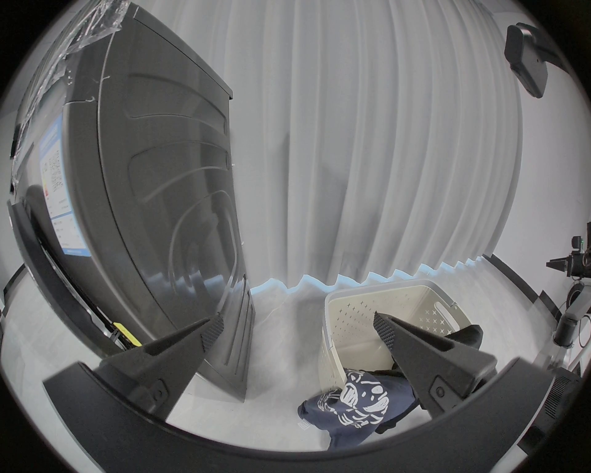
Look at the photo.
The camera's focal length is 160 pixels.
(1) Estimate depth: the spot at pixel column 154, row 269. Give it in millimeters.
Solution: Approx. 135 millimeters
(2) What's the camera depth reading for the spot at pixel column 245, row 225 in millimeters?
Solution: Approx. 648 millimeters
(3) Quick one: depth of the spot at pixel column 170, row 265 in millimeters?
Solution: Approx. 164 millimeters
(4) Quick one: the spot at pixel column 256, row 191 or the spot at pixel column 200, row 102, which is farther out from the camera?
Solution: The spot at pixel column 256, row 191
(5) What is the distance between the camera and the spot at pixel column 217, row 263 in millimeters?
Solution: Approx. 310 millimeters
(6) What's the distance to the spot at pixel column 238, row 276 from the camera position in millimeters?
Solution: Approx. 458 millimeters
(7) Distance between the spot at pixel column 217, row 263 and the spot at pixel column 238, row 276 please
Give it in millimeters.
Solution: Approx. 162 millimeters
